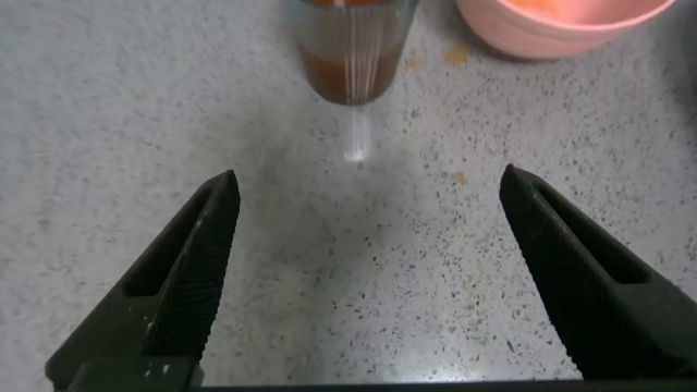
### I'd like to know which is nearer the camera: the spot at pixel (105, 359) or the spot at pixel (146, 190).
spot at pixel (105, 359)

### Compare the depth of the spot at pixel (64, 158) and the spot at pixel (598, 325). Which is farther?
spot at pixel (64, 158)

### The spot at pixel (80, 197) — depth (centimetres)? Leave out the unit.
25.9

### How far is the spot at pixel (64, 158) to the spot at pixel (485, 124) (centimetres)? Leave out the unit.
32.1

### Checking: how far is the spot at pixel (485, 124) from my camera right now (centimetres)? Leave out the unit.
26.2

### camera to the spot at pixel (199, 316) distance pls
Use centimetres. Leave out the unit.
8.6

